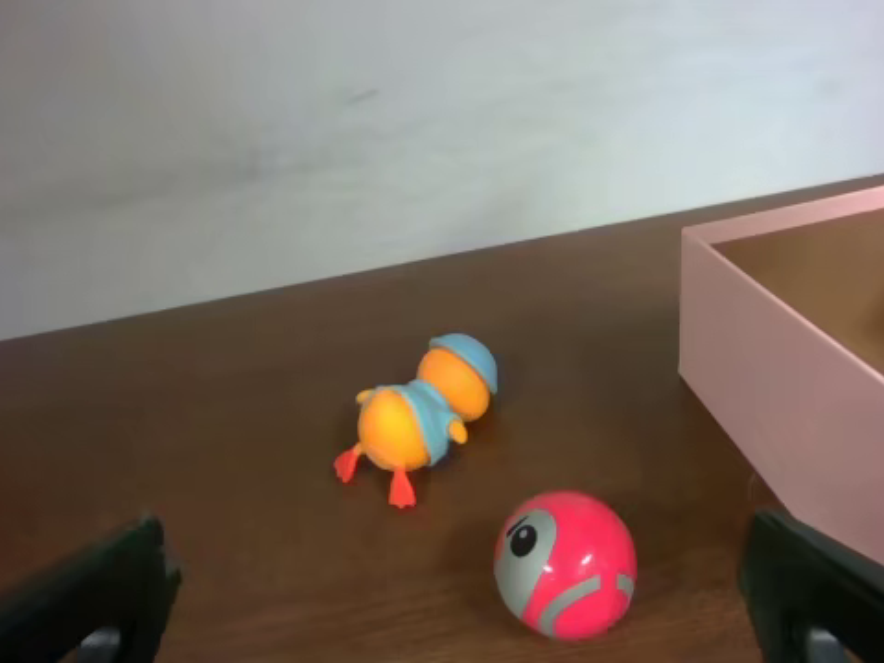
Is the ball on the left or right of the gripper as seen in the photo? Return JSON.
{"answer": "right"}

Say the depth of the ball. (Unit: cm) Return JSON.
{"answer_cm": 22.5}

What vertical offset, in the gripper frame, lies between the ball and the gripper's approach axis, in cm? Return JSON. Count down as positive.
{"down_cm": 10.4}

